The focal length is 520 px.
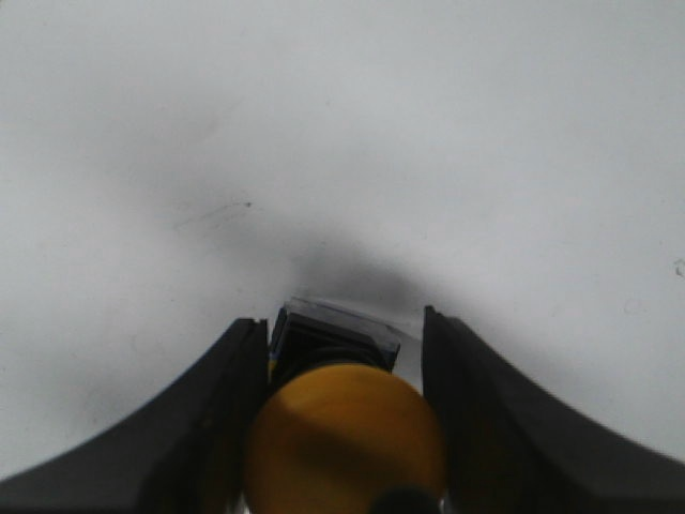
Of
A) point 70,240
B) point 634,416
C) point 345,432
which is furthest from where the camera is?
point 634,416

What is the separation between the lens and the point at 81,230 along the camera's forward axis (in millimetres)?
161

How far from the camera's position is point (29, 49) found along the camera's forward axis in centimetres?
15.6

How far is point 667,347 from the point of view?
0.19 meters

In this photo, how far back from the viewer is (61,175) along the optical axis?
159 millimetres

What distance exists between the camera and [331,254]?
17.0 centimetres

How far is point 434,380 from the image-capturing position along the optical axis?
0.401 ft

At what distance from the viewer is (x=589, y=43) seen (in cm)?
17.6

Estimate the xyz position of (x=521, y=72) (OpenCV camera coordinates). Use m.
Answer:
(0.059, -0.053, 0.174)

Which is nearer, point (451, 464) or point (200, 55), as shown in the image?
point (451, 464)

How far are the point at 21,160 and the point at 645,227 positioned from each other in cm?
20.2

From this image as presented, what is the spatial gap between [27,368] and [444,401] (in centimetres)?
12.8

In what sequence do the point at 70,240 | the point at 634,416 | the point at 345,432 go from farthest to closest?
1. the point at 634,416
2. the point at 70,240
3. the point at 345,432

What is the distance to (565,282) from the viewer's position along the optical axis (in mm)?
180

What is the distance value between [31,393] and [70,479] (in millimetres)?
120

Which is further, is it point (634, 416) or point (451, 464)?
point (634, 416)

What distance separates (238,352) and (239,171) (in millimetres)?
75

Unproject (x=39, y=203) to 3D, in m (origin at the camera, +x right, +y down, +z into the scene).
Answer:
(-0.091, -0.009, 0.159)

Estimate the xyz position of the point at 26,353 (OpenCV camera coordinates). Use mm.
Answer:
(-97, 37, 161)

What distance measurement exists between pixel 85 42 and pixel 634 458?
168mm

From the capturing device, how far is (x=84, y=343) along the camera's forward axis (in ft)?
0.54

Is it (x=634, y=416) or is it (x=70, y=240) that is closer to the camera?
(x=70, y=240)

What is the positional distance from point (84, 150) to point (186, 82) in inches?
1.45
